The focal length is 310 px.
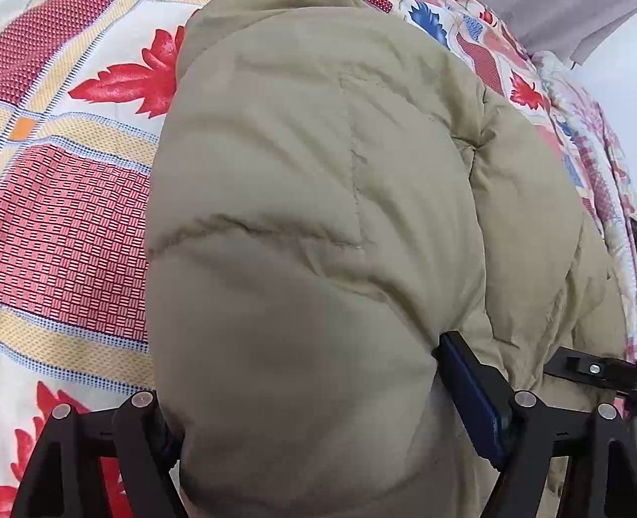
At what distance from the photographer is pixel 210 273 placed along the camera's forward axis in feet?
0.249

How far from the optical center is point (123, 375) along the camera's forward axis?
12.8cm

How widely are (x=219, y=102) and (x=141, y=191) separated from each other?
0.101 metres

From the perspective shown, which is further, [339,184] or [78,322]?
[78,322]

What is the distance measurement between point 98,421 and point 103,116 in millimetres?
185

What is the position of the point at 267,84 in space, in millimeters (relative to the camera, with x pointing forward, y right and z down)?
(90, -17, -57)

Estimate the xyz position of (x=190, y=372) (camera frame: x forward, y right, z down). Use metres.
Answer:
(0.073, -0.034, 0.030)

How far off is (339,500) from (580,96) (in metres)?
1.246

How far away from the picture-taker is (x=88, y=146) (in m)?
0.145

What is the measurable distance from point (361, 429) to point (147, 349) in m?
0.120

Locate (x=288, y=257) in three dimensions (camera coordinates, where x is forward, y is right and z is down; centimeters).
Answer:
(7.7, -0.7, 0.0)

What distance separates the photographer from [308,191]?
80 millimetres

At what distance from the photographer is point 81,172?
0.140 m

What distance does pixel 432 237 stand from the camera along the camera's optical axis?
0.093 meters

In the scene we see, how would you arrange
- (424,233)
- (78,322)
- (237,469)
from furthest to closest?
(78,322) > (424,233) > (237,469)

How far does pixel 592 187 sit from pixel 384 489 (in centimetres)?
94.4

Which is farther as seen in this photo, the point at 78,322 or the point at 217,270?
the point at 78,322

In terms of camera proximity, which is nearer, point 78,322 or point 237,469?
point 237,469

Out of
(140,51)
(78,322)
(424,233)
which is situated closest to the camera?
(424,233)

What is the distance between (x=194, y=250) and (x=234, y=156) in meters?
0.028

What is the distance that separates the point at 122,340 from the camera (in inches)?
5.25

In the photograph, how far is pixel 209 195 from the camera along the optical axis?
7.9 cm

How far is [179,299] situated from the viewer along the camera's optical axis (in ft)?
0.253
